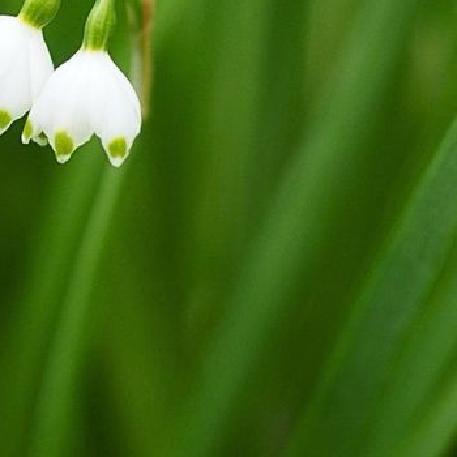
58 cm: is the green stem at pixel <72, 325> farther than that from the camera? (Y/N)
N.
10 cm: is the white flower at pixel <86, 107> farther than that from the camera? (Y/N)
Y.
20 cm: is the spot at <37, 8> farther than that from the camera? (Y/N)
Y.
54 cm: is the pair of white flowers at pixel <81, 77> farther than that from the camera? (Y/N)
N.
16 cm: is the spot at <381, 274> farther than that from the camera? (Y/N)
Y.
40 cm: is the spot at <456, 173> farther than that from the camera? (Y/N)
N.
